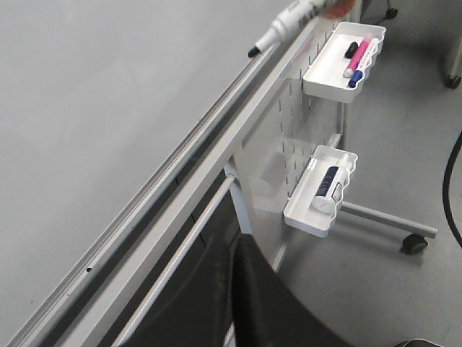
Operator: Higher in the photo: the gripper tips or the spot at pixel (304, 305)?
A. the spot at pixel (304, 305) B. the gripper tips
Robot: B
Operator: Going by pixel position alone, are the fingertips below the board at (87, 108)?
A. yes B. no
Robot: A
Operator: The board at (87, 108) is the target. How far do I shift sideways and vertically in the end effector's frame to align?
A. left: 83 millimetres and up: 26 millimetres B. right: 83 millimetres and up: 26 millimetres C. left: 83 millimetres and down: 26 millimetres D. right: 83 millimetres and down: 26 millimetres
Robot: A
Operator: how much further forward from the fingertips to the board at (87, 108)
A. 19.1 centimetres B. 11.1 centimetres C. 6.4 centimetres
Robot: B
